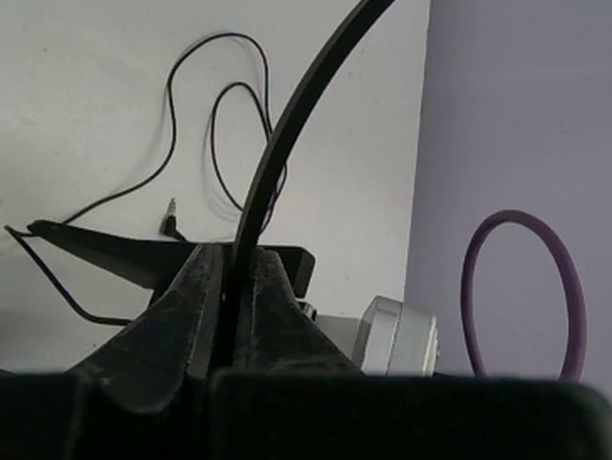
The spot at pixel x=208, y=71 appears at a camera distance of 491 millimetres.
The spot at pixel x=165, y=250 appears at a camera distance of 289 millimetres.
The spot at pixel x=461, y=165 appears at a camera distance of 871 millimetres.
